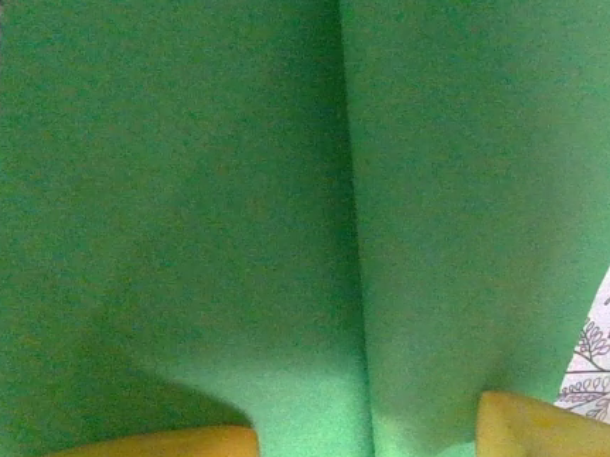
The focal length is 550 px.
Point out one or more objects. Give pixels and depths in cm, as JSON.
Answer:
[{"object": "plane", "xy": [477, 137], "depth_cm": 7.6}]

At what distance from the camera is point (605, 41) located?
0.078 meters

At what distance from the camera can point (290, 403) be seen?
0.282 feet

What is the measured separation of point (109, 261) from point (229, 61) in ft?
0.093

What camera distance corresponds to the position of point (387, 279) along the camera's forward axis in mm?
81

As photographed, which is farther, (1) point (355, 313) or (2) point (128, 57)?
(1) point (355, 313)

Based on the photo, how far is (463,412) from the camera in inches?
3.70

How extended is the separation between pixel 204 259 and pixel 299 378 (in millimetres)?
25

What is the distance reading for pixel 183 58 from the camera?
62 millimetres

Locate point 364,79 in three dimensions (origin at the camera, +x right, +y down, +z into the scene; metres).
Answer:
(0.007, -0.018, 0.068)

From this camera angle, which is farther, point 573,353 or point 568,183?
point 573,353

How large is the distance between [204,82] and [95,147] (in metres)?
0.014

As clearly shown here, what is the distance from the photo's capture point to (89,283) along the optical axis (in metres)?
0.069

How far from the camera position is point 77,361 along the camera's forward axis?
0.239ft

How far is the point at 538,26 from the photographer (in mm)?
72

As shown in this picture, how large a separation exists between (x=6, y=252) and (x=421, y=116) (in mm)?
53

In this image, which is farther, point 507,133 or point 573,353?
point 573,353

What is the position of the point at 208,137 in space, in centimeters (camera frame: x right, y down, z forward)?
(-1.1, -1.1, 6.7)
